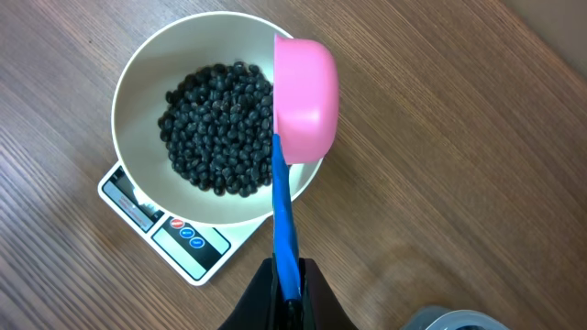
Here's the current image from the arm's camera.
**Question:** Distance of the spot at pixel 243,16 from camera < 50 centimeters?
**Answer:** yes

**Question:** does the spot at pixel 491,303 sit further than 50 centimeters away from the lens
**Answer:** no

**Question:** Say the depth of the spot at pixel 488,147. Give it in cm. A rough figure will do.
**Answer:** Maybe 34 centimeters.

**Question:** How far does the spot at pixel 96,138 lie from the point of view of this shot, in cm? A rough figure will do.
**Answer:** Close to 32 centimeters.

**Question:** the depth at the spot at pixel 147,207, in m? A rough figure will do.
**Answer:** Close to 0.30 meters.

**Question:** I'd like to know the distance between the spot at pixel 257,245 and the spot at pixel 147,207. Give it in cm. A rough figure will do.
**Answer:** About 12 centimeters, straight-line.

